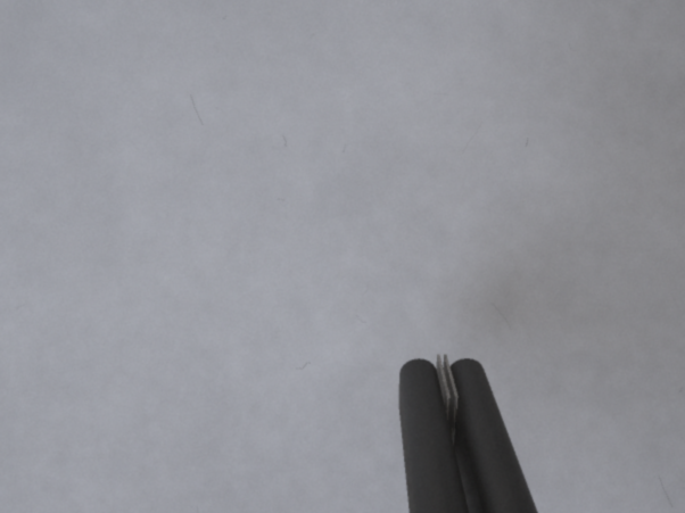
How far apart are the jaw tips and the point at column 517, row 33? 5.3 in
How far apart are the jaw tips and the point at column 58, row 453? 4.7 in
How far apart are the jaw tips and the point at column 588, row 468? 3.0 in
